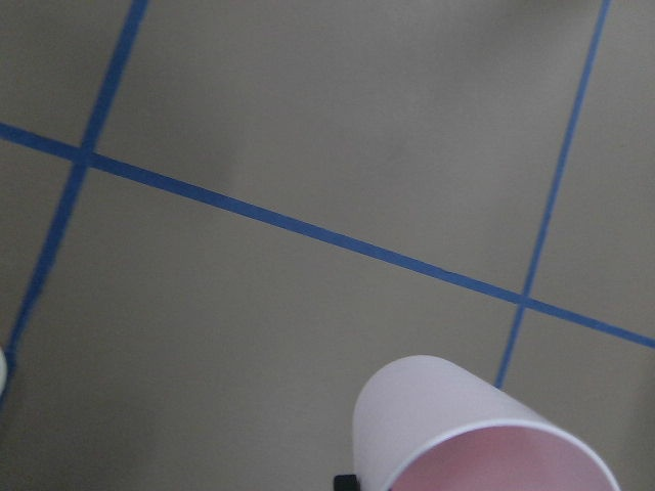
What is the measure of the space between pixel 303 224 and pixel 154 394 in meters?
0.168

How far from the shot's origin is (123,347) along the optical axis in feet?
1.106

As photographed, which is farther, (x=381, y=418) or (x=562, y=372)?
(x=562, y=372)

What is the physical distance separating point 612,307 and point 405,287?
0.256 meters

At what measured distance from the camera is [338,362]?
39.7cm

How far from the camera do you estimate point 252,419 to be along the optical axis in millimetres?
374

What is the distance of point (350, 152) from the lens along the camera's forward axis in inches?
15.39

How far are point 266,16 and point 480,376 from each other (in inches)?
14.35

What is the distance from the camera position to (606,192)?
0.496 meters

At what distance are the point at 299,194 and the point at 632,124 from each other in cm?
38.0

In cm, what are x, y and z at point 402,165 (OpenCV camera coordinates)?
(6.4, -7.1, 40.9)

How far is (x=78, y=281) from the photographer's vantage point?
325 millimetres

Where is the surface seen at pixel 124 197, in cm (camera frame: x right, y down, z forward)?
(-14.2, -3.5, 33.2)

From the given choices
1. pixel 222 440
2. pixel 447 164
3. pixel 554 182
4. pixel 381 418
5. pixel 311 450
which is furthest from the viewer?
pixel 554 182

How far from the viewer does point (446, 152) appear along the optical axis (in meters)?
0.424

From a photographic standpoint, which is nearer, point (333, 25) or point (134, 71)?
point (134, 71)

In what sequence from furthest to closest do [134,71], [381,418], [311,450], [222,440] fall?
1. [311,450]
2. [222,440]
3. [134,71]
4. [381,418]

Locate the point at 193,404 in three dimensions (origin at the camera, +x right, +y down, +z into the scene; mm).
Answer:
(-100, 117, 357)

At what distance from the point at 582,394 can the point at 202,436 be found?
15.37 inches

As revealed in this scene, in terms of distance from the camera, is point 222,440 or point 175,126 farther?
point 222,440

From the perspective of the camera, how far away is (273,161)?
1.209ft

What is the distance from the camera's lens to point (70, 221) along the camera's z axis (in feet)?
1.055

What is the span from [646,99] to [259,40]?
42.1cm
